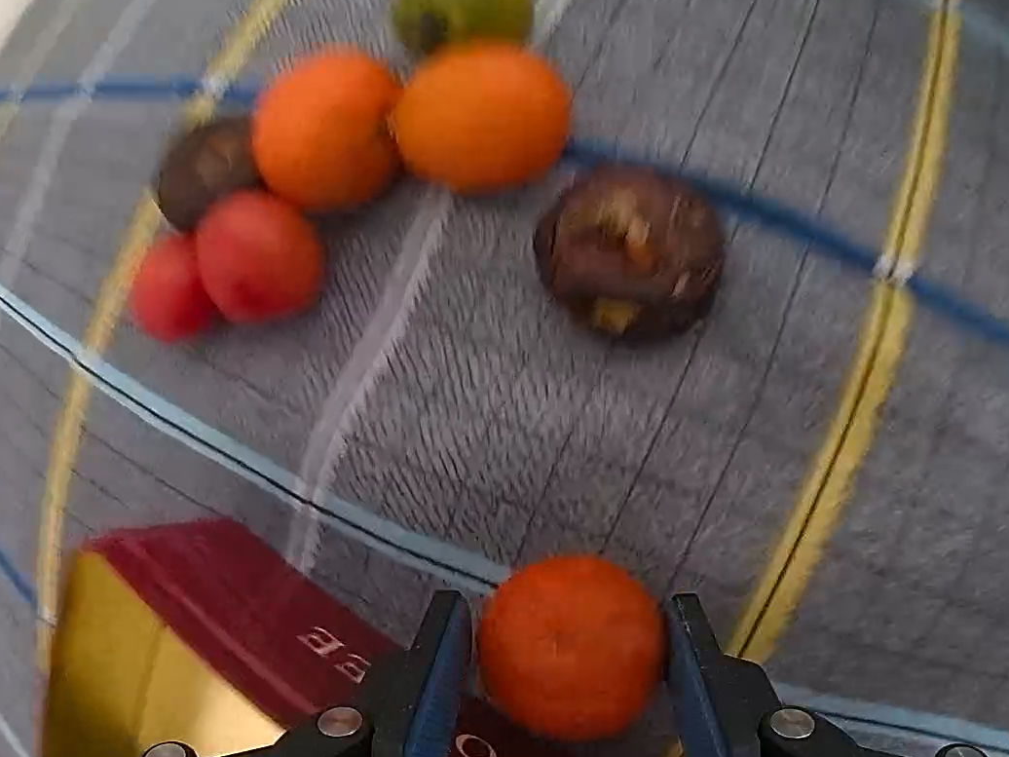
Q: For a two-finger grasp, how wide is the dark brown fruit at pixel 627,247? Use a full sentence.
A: The dark brown fruit at pixel 627,247 is approximately 3.7 cm in width.
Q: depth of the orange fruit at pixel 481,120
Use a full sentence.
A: The orange fruit at pixel 481,120 lies at roughly 10.8 cm from the camera.
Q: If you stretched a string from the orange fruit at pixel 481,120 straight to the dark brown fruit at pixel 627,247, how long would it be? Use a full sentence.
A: Between the orange fruit at pixel 481,120 and the dark brown fruit at pixel 627,247, the distance is 4.1 cm.
